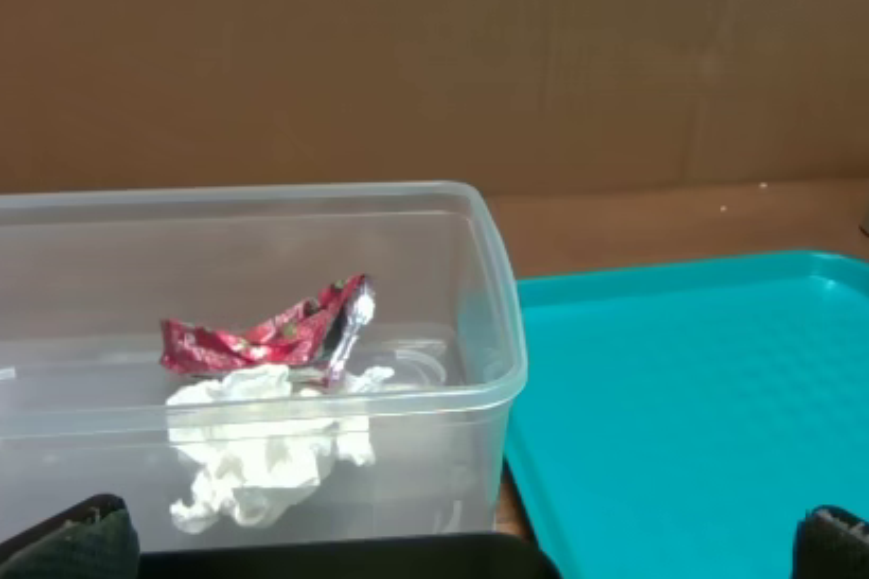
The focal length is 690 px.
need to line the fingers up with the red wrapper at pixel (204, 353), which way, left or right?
left

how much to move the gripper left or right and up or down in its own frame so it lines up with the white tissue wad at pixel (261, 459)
6.9cm to the left; 8.1cm down

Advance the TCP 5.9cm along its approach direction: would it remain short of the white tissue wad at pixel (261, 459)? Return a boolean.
true

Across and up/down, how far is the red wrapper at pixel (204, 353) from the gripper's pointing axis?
13.2cm to the left; 10.7cm down

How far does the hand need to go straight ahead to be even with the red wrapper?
22.3cm

